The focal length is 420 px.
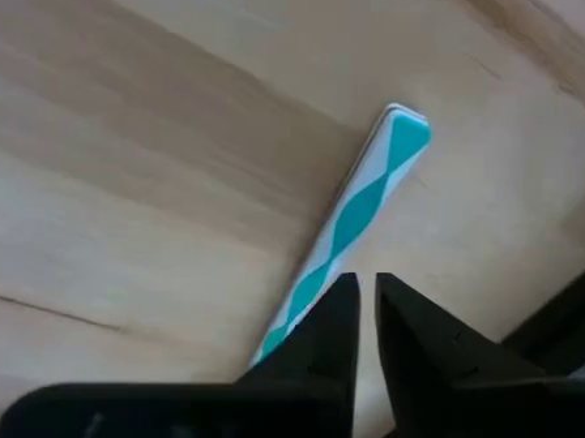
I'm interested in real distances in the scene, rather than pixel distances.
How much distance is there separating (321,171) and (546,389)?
8.1 cm

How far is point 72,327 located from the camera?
14.9 centimetres

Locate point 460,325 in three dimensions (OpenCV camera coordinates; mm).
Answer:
(31, 19, 74)

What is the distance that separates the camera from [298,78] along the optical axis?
97mm

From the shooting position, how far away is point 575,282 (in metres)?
0.135

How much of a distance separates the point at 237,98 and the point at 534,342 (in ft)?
0.434

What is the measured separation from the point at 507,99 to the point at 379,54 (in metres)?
0.034

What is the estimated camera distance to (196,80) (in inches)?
3.85

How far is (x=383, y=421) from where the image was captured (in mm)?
189

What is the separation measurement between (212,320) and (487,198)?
0.318 feet

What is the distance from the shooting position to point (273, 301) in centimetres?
14.2

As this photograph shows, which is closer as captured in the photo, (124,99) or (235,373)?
(124,99)

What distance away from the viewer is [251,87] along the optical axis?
0.324ft

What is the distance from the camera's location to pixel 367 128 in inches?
4.11

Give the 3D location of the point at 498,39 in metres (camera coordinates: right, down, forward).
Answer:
(0.046, -0.040, 0.091)

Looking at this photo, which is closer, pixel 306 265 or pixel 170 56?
pixel 170 56

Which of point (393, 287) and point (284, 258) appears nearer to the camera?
point (393, 287)

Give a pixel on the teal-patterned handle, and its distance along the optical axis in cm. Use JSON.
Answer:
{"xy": [357, 218], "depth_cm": 11.4}
